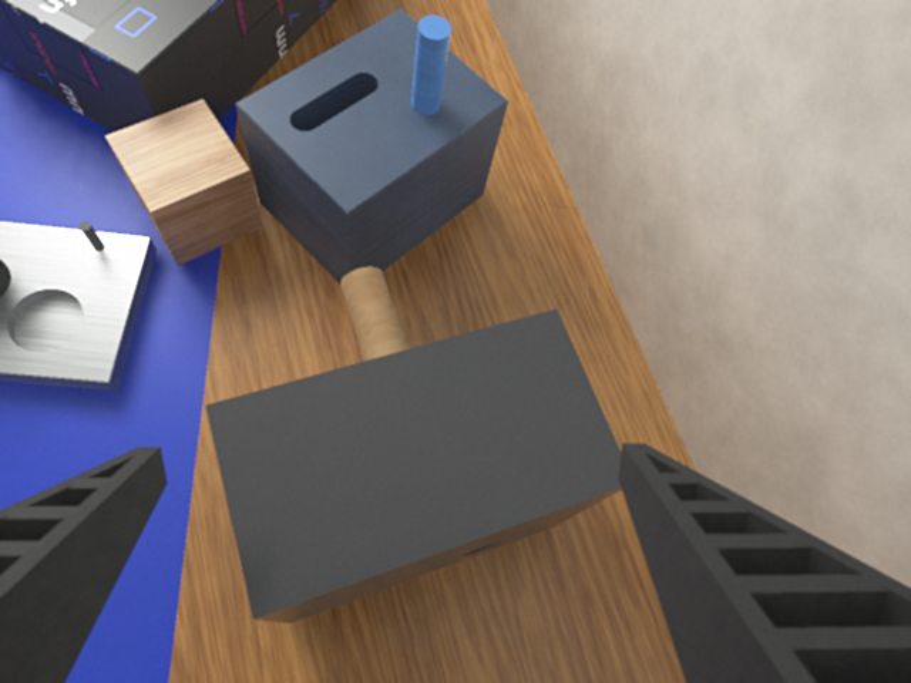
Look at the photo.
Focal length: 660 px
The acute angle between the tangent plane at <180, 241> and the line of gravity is 0 deg.
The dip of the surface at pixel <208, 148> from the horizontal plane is 0 deg.
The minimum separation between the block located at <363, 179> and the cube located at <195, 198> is 0.5 centimeters.
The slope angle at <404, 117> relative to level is 0 deg.
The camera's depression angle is 65 deg.
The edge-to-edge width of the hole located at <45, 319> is 3.3 centimeters.
